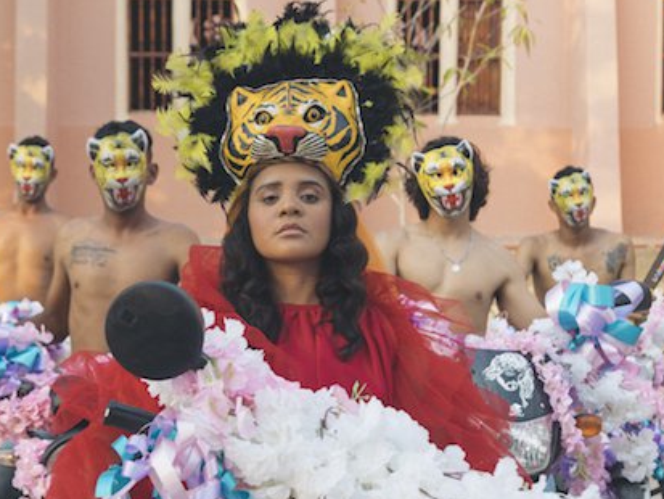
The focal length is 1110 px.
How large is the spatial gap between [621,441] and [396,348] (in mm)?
2378

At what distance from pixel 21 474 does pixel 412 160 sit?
2657 mm

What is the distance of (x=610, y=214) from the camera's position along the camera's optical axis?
12644 mm

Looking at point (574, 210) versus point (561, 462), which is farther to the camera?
point (574, 210)

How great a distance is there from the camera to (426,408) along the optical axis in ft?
8.78

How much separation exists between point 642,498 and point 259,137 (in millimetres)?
2980

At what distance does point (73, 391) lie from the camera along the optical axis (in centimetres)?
229

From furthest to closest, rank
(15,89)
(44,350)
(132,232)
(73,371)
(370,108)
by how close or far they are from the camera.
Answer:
(15,89)
(132,232)
(44,350)
(370,108)
(73,371)

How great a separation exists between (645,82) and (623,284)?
956 cm

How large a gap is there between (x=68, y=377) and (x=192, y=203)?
35.7ft

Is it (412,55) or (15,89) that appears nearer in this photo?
(412,55)

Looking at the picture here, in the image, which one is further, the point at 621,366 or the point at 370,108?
the point at 621,366

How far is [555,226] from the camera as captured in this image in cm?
1325

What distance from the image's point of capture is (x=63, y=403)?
2.30 m

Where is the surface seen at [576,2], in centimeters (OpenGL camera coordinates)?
(288, 291, -1331)

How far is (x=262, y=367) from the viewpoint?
6.57 ft

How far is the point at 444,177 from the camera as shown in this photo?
5390mm

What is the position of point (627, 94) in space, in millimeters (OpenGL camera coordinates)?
(3556, 1866, -13598)

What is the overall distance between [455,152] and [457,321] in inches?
102

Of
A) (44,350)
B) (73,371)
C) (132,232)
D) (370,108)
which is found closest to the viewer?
(73,371)

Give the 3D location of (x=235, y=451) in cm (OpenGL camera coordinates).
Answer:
(-17, -35, -190)

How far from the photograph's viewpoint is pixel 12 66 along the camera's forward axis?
43.2ft

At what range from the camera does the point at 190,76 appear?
9.86 ft
